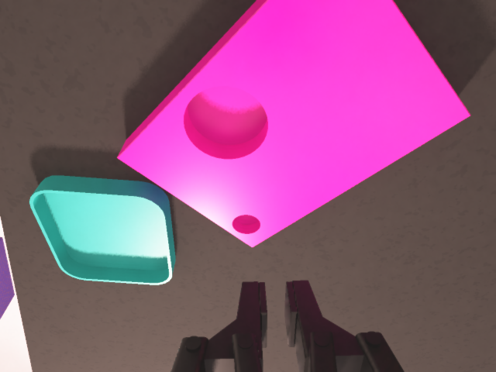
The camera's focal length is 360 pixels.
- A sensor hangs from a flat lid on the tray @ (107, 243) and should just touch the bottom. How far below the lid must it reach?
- Approx. 1.4 cm.
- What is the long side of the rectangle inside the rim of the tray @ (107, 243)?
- Approx. 10.6 cm.
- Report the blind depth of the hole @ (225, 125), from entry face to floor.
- Approx. 1.5 cm.
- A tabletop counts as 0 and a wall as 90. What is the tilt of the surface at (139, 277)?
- Approx. 90 degrees.
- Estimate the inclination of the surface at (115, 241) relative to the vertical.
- Approx. 90 degrees.
